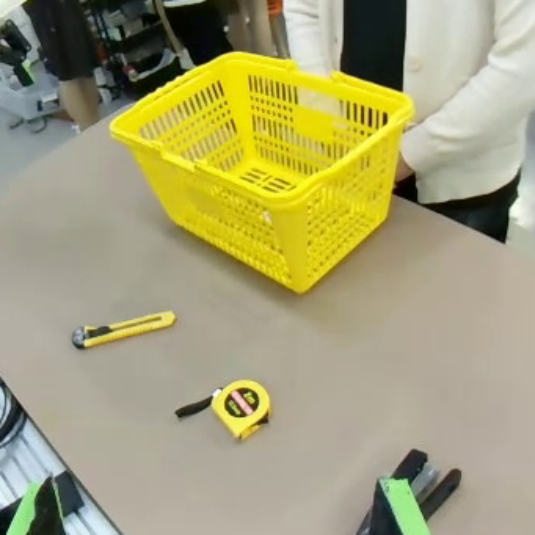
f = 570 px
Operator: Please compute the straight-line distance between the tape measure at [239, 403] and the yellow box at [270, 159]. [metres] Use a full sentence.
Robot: Going straight from the tape measure at [239, 403] to the yellow box at [270, 159] covers 0.461 m.
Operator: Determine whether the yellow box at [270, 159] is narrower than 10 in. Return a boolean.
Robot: False
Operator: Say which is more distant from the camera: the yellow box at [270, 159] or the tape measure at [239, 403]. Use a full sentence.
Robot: Ranking the yellow box at [270, 159] and the tape measure at [239, 403] by depth, the farther comes out as the yellow box.
